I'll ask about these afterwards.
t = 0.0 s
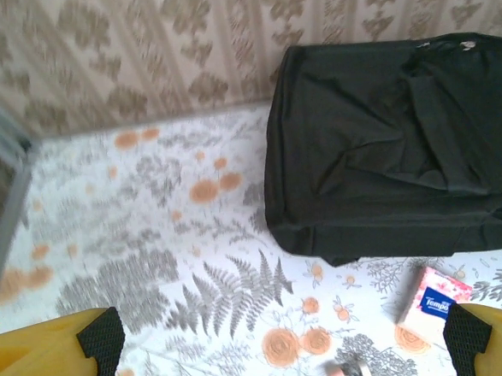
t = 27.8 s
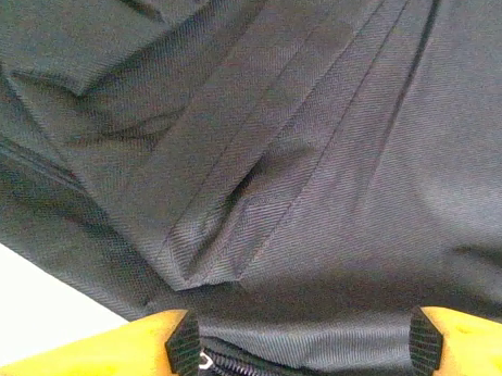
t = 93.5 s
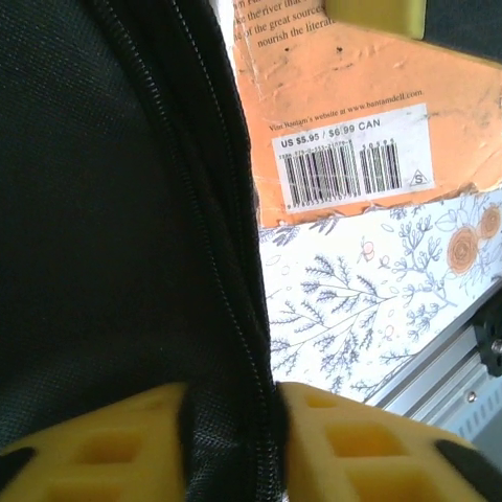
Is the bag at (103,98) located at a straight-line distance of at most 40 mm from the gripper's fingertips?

No.

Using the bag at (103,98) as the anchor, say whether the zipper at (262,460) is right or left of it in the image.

Right.

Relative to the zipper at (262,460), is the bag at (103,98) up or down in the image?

Up.

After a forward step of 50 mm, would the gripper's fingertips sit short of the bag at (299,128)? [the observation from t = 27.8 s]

Yes.

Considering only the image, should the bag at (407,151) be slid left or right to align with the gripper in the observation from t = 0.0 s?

Left.

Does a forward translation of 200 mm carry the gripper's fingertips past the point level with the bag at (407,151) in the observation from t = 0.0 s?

No.

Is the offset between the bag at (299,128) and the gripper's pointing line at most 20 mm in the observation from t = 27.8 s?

Yes.

